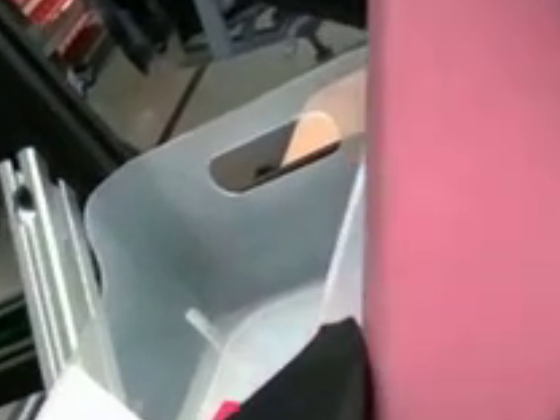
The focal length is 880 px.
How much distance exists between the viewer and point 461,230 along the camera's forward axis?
0.089 m

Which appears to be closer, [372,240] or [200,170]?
[372,240]

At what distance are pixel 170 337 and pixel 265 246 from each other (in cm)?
5.1

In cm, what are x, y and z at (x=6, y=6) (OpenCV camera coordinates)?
(-10.1, -7.6, 34.1)

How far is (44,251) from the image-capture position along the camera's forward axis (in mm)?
349

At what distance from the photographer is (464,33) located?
88mm

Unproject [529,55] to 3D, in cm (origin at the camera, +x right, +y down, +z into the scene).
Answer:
(2.6, -1.6, 8.8)

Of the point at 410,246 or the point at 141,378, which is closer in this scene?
the point at 410,246

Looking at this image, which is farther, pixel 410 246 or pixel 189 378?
pixel 189 378

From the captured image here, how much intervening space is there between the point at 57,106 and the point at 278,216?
9.5 cm

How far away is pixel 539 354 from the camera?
3.54 inches

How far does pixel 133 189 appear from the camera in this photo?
0.344m

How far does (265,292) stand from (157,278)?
4.5 centimetres

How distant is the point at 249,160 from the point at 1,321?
9.49 inches

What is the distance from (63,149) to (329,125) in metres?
0.112

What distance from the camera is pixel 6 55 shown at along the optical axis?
0.337m

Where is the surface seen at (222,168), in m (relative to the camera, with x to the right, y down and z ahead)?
(-0.021, -0.016, 0.335)

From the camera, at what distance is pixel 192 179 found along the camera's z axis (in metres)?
0.339

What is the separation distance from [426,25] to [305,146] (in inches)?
9.11

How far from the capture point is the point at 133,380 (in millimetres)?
327

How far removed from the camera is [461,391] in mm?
90
